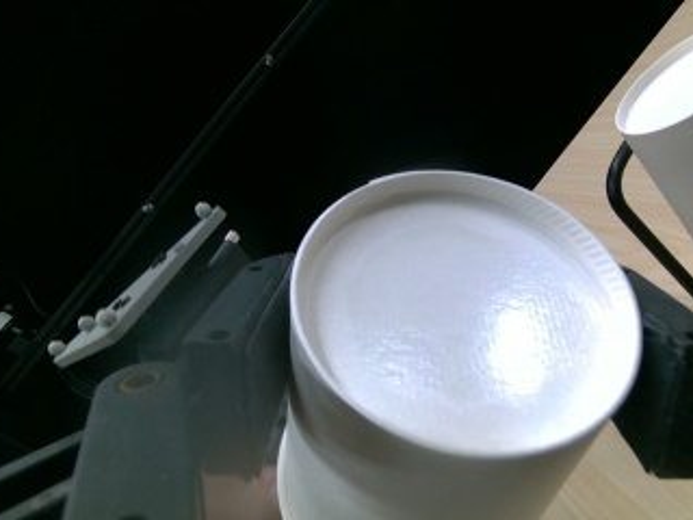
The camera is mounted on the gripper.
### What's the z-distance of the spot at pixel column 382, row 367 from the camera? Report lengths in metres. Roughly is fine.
about 0.07 metres

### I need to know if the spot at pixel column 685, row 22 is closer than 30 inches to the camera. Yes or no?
yes

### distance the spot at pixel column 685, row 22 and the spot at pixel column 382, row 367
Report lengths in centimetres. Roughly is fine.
about 62 centimetres

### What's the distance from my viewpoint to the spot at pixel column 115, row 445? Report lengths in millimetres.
about 58 millimetres

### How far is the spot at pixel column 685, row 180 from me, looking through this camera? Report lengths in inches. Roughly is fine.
about 6 inches

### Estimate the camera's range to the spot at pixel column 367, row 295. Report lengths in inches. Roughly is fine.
about 3 inches

